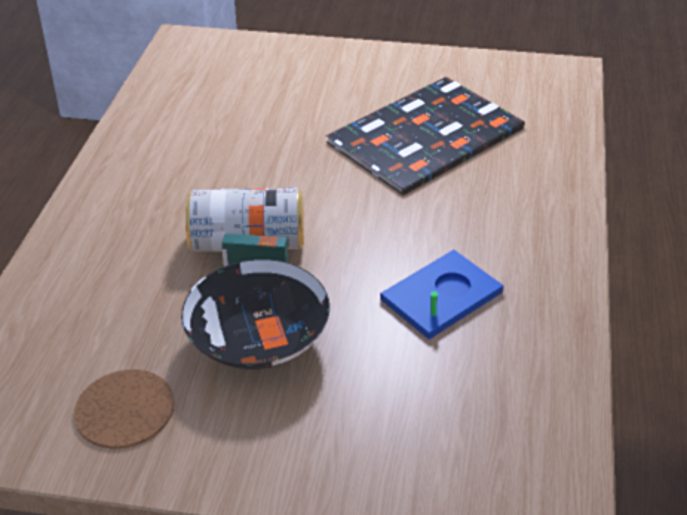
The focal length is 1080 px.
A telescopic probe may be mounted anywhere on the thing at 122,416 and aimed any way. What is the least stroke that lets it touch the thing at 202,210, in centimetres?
15.8
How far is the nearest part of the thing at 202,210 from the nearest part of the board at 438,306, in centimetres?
10.4
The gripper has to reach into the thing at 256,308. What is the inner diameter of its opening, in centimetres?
13.9
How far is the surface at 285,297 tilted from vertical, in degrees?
43
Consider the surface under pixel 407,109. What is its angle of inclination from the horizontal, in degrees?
0
